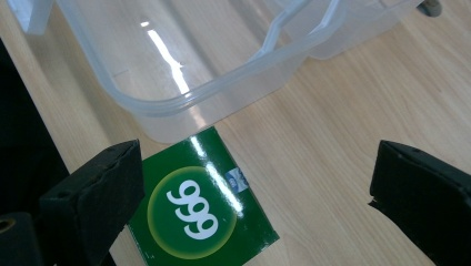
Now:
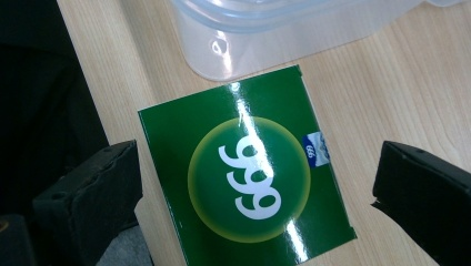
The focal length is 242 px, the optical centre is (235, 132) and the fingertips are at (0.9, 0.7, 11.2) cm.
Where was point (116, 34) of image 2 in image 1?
[86, 123]
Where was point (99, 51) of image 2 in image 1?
[73, 138]
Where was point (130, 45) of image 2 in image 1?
[98, 130]
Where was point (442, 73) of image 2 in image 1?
[343, 103]
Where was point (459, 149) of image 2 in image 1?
[372, 156]
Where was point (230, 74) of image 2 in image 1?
[179, 137]
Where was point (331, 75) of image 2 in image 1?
[260, 121]
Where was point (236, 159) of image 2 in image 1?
[180, 198]
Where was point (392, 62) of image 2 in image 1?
[304, 102]
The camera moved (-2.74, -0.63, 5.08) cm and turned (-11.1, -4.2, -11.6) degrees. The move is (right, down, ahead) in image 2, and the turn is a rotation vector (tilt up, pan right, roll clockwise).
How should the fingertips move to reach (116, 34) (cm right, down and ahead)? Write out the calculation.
In image 1: (86, 123)
Lens distortion: small, but the point shifts too little to triangulate reliably
Depth by eye ~ 17.6 cm
Right of the camera = (x - centre x) * depth / focal length = (116 - 235) * 17.6 / 242 = -8.7 cm
Down from the camera = (y - centre y) * depth / focal length = (34 - 132) * 17.6 / 242 = -7.1 cm
Offset = (right, down, depth) - fingertips = (-8.7, -7.1, 17.6) - (0.9, 0.7, 11.2) = (-9.6, -7.8, 6.4) cm
Between the fingers? no
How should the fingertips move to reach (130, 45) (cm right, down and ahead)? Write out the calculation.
In image 1: (98, 130)
Lens distortion: small
Without the rotation = (98, 130) rotated by (11.1, 4.2, 11.6) degrees = (125, 58)
Shift in y = 58 - 45 = 13 px
Pixels from centre = 58 - 132 = -74 px
Depth = (focal length * move down - pixels from centre * move ahead) / shift = (242 * (-0.63) - (-74) * 5.08) / 13 = (-152.46 - (-375.92)) / 13 = 223.46 / 13 = 17.2 cm
Right of the camera = (x - centre x) * depth / focal length = (130 - 235) * 17.2 / 242 = -7.5 cm
Down from the camera = (y - centre y) * depth / focal length = (45 - 132) * 17.2 / 242 = -6.2 cm
Offset = (right, down, depth) - fingertips = (-7.5, -6.2, 17.2) - (0.9, 0.7, 11.2) = (-8.4, -6.9, 6.0) cm
Between the fingers? no
